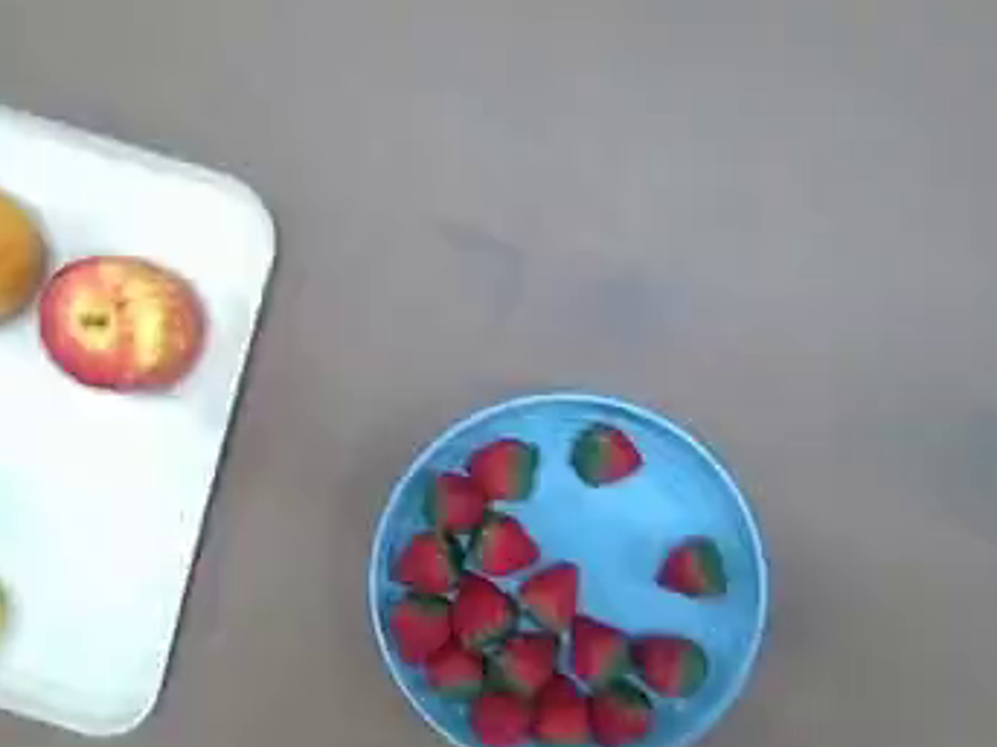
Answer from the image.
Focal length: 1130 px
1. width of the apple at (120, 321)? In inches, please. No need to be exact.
3 inches
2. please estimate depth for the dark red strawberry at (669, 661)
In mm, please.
561 millimeters
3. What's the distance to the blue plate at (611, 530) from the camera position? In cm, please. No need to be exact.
57 centimeters
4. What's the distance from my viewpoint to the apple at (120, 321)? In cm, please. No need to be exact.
53 centimeters
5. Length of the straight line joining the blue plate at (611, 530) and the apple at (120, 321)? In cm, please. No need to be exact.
26 centimeters
